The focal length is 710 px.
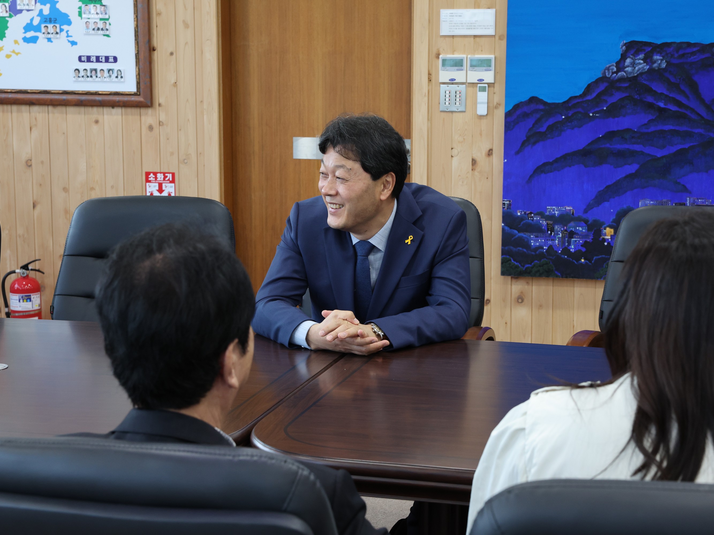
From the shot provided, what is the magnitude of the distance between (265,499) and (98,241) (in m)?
1.97

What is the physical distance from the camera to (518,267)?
11.7 ft

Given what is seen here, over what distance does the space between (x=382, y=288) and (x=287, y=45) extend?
2.22m

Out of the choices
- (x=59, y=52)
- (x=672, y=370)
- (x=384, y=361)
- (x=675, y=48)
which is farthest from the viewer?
(x=59, y=52)

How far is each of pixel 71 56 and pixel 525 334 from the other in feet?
9.32

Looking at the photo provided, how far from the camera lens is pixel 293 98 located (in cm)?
388

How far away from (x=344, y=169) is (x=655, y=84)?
6.38 feet

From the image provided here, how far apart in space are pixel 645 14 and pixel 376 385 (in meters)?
2.60

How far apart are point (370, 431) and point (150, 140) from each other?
308 cm

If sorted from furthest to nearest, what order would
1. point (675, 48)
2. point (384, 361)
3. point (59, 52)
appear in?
point (59, 52)
point (675, 48)
point (384, 361)

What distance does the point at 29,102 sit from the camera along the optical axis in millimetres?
3927

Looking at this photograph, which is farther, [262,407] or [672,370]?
[262,407]

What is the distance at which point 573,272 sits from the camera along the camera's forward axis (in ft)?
11.5

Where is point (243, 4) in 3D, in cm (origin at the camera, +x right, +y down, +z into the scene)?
(-62, -143, 386)

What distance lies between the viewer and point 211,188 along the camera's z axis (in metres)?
3.87

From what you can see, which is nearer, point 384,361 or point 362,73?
point 384,361

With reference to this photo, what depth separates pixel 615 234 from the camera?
343cm

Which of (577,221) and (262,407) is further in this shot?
(577,221)

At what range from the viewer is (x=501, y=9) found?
342 centimetres

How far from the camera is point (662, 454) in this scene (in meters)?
0.76

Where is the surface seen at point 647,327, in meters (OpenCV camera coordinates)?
(0.32, 0.07, 0.77)

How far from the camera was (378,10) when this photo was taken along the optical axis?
12.2 ft

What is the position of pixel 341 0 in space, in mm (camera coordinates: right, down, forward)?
(-83, -1410, 3744)
